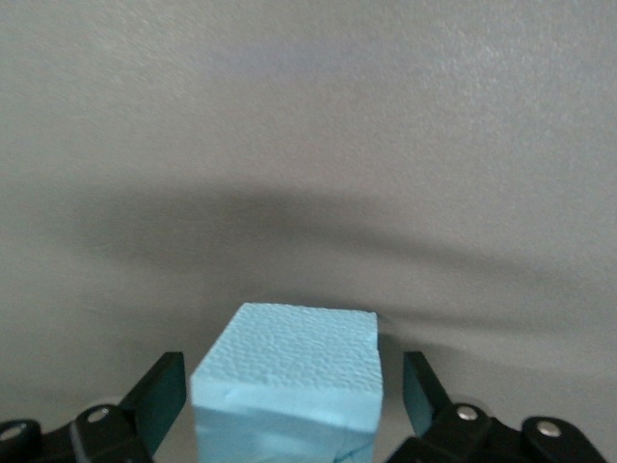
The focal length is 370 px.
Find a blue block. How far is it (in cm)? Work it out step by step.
Pixel: (287, 386)
Edge pixels: (191, 383), (382, 383)
Apparent size = 382 - 191 = 191 px
Real size ~ 5.7 cm
Distance from the camera = focal length * real size / apparent size = 370 * 5.7 / 191 = 11.0 cm
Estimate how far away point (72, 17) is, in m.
0.151
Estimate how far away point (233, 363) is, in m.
0.118
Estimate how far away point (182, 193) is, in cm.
16.1
